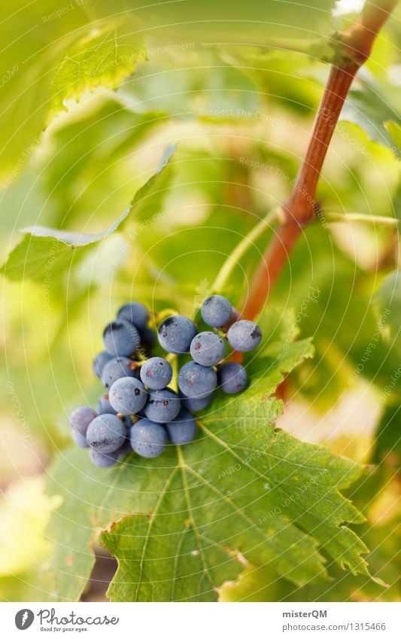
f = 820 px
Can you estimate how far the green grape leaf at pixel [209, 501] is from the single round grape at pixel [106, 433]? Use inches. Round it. Approximately 2 inches
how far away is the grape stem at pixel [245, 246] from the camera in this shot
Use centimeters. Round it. Approximately 30 centimeters
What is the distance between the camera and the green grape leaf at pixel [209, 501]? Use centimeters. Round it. Approximately 29 centimeters
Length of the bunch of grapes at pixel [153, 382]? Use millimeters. Approximately 67 millimeters
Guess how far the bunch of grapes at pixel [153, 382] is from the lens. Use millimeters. Approximately 258 millimeters
